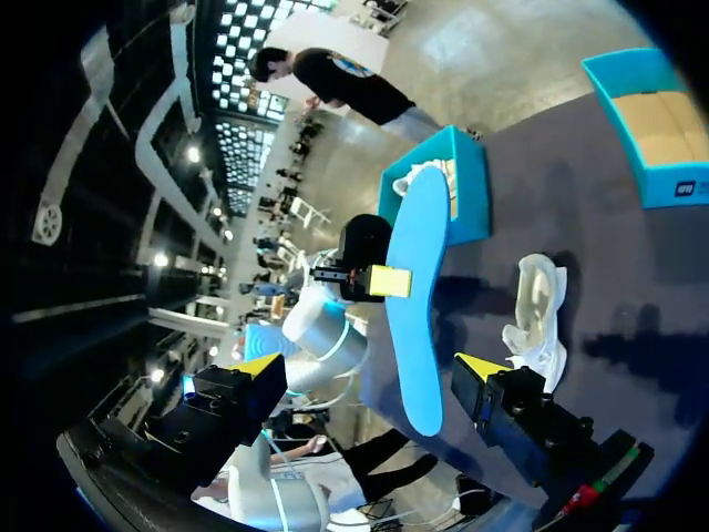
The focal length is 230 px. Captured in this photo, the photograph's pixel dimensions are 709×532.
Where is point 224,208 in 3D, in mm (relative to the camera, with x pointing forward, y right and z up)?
(6521, -4893, 2135)

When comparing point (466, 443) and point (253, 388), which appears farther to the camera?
point (466, 443)

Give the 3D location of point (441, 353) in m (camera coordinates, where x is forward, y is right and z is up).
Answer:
(0.618, 0.204, -0.230)

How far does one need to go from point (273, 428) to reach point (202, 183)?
7271 millimetres

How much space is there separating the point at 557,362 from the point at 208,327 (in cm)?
730.7

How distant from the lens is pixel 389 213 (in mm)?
824

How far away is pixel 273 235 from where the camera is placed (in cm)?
662.0

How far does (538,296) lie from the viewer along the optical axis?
37.6 cm

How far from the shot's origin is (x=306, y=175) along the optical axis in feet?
22.721

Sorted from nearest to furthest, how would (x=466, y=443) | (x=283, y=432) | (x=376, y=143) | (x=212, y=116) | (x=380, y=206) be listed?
(x=466, y=443) → (x=380, y=206) → (x=283, y=432) → (x=376, y=143) → (x=212, y=116)

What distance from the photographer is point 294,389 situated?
0.483 m

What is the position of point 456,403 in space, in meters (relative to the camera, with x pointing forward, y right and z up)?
(0.521, 0.232, -0.351)

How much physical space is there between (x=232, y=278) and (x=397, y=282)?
772.8 cm

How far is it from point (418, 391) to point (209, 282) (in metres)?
8.109

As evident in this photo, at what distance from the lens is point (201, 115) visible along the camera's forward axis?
4.580 m

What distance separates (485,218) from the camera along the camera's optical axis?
0.536m

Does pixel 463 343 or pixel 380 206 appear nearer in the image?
pixel 463 343

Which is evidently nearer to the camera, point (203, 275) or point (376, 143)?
point (376, 143)

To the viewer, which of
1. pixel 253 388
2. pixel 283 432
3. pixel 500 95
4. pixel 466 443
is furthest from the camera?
pixel 283 432

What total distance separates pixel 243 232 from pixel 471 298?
7.410 metres

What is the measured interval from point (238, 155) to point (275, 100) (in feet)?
7.266

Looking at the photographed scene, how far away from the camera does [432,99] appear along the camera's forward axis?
215.9 centimetres

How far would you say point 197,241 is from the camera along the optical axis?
19.851 feet
